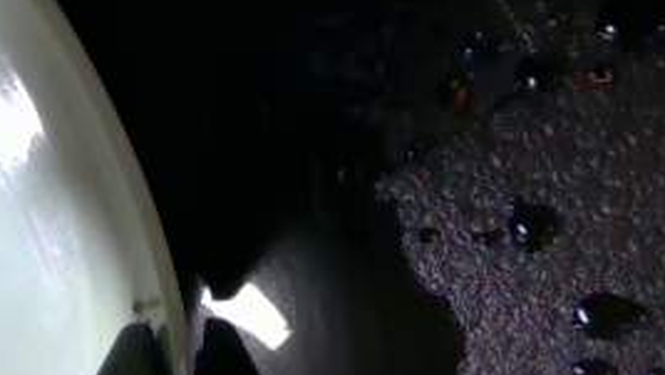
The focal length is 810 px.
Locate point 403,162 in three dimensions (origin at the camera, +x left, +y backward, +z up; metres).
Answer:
(-0.008, -0.098, 0.003)

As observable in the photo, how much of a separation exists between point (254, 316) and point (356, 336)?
0.53 inches

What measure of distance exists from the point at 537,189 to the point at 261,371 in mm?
43

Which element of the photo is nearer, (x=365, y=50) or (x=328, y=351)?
(x=365, y=50)

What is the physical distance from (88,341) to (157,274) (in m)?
0.016

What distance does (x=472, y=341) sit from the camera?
0.112 m

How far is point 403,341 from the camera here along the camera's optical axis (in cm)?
11.2

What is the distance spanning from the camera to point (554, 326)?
111mm

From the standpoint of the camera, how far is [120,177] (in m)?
0.096

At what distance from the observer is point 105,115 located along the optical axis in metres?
0.092

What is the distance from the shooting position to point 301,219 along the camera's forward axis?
0.101m

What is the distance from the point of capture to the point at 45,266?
10.1 cm

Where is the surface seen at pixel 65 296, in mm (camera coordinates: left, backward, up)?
(35, -104, -15)

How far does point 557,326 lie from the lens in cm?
11.1

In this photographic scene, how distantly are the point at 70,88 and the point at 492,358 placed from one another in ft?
0.213

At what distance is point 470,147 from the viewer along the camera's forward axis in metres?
0.098

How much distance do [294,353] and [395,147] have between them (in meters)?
0.033

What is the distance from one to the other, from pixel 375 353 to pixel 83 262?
4.1 cm

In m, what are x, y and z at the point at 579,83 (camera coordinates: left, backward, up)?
(-0.026, -0.094, 0.012)
